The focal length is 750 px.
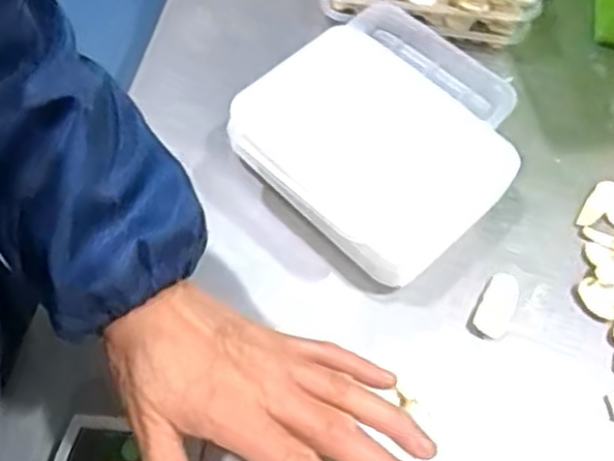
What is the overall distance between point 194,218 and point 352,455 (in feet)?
0.45

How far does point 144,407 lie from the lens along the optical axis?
0.35 metres

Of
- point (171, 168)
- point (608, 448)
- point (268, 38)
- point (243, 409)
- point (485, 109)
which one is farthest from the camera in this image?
point (268, 38)

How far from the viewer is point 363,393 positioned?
0.35m

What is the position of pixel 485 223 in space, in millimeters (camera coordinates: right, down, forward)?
(137, -6, 602)

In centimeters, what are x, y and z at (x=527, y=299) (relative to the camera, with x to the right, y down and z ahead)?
(15.9, 4.9, 57.3)

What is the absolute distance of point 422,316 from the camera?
55.5 cm

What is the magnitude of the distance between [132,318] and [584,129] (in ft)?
1.45

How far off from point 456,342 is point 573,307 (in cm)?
9.3

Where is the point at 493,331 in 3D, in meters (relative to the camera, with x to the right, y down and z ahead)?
(0.129, 0.070, 0.549)

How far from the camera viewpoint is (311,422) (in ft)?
1.12

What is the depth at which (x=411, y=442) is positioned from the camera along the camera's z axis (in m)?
0.35

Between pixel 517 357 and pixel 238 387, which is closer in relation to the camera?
pixel 238 387

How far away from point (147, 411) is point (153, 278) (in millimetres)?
63

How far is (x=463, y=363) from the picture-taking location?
1.767 ft

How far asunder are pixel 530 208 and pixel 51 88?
403mm

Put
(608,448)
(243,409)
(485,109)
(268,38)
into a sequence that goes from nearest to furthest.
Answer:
(243,409) → (608,448) → (485,109) → (268,38)

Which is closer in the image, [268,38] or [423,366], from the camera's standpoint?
[423,366]

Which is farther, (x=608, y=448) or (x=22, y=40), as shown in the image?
(x=608, y=448)

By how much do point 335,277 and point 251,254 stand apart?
67 millimetres

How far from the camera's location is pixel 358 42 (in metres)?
0.60

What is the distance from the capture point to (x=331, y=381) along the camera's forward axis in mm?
355

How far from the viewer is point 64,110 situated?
13.44 inches
